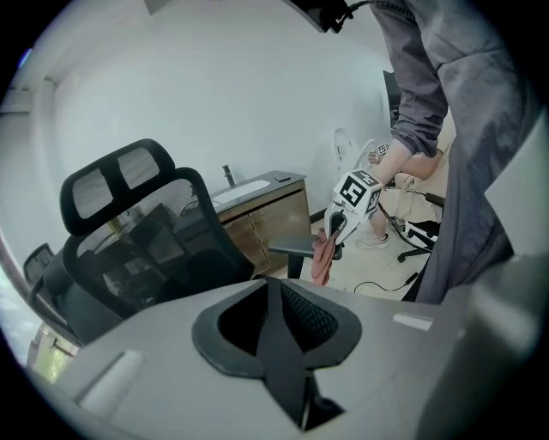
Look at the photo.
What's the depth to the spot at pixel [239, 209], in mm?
664 millimeters
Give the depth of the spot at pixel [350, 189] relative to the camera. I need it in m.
0.244 meters
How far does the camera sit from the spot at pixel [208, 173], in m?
0.941 meters
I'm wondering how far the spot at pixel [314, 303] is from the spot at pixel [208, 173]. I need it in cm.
111.6 centimeters
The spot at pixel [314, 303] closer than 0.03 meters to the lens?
no
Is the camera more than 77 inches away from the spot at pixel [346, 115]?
no
